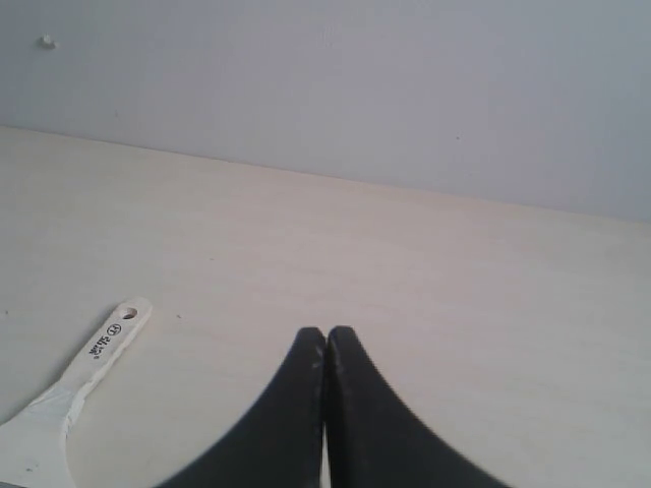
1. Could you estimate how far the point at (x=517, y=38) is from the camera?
~551 millimetres
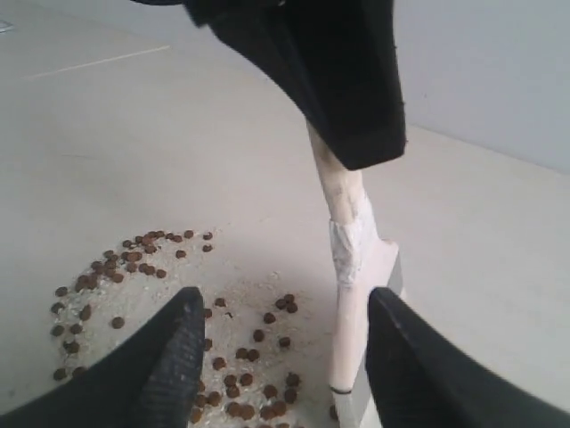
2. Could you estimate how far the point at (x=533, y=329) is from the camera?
~297 millimetres
